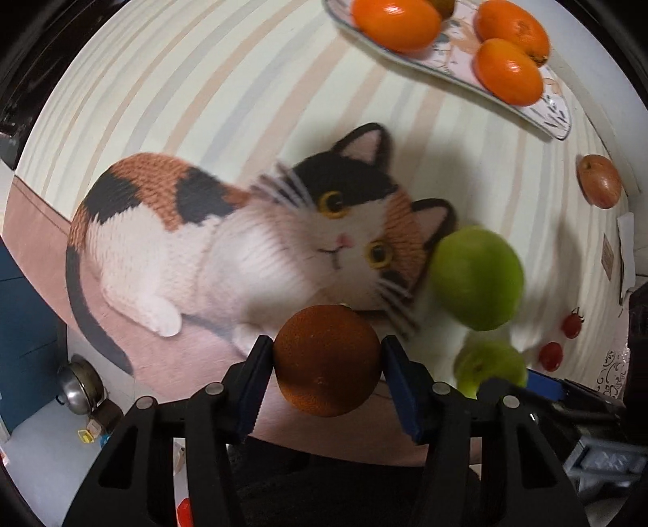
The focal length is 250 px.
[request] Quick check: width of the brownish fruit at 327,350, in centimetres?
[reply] 4.6
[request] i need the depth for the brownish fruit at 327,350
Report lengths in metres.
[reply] 0.094
